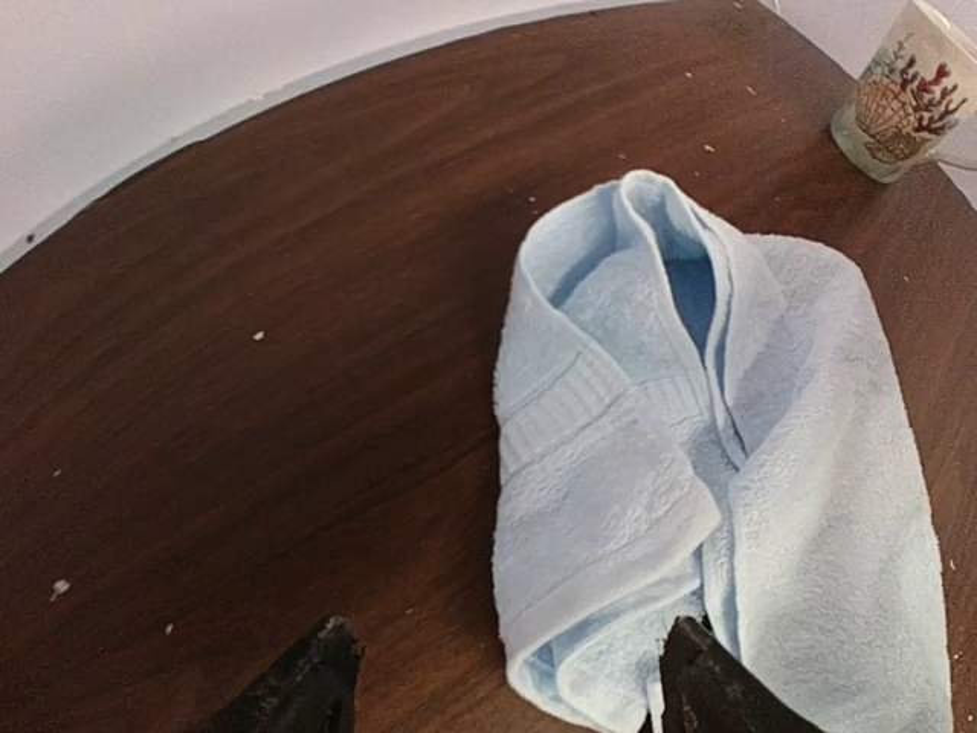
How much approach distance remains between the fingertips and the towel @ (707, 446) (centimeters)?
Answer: about 10.3 centimeters
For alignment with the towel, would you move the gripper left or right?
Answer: right
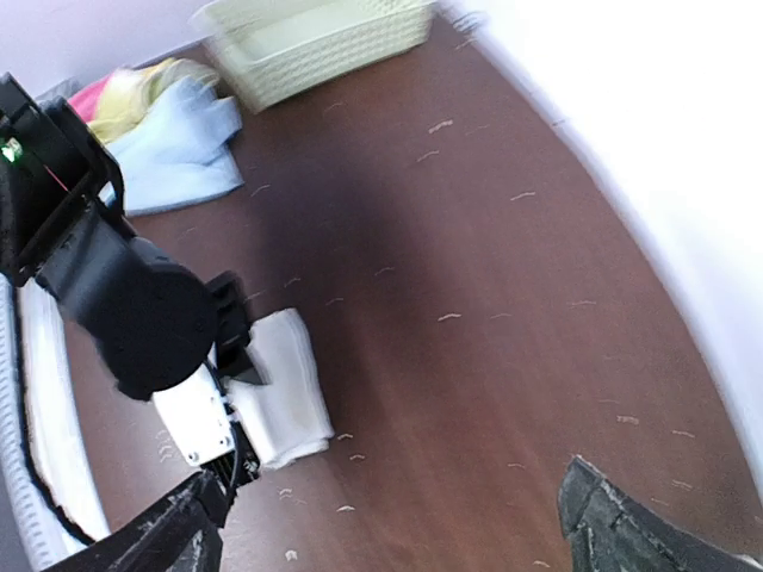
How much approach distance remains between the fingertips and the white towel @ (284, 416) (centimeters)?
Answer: about 20.9 centimeters
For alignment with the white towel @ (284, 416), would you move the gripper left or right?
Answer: left
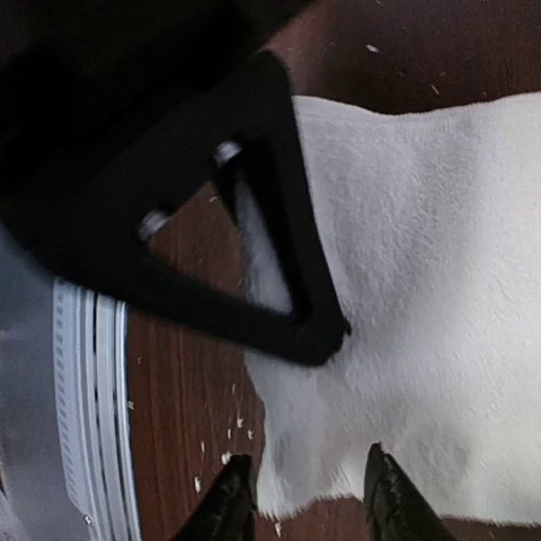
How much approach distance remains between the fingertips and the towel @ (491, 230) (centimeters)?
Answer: about 3.6 centimeters
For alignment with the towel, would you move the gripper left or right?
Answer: right
